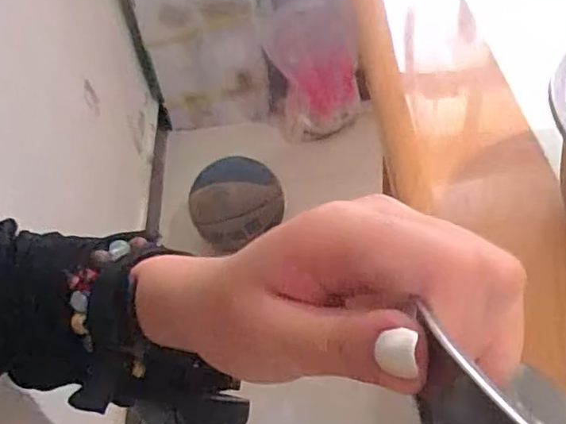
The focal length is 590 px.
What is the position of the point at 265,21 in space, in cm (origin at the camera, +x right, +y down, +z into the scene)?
(-4.1, -45.0, 143.0)

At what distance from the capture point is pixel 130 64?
144.3cm

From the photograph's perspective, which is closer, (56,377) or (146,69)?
(56,377)

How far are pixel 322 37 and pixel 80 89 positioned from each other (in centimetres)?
61.1

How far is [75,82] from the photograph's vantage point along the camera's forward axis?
1035mm

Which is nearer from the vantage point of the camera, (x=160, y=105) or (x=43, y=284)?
(x=43, y=284)

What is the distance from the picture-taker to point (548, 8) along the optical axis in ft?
3.021

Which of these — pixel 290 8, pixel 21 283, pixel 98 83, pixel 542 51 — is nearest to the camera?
pixel 21 283

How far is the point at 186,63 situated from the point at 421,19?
657 millimetres

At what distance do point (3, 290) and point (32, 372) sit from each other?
0.057 metres

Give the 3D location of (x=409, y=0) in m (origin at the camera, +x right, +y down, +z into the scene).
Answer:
(0.221, -0.369, 1.047)

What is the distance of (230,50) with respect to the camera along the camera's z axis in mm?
1484

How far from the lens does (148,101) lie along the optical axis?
1.580 meters

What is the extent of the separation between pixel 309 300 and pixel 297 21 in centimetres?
136.2

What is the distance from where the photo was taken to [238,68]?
1521 millimetres

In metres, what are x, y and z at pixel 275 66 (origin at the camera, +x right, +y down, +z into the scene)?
(-0.017, -0.361, 1.492)

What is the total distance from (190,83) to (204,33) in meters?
0.150

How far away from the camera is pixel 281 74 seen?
1.515 meters

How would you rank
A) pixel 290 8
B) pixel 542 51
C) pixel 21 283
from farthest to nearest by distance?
1. pixel 290 8
2. pixel 542 51
3. pixel 21 283

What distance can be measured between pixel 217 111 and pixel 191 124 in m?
0.079

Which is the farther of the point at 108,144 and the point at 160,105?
the point at 160,105

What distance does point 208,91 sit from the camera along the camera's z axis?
1.581 m

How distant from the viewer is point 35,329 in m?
0.332
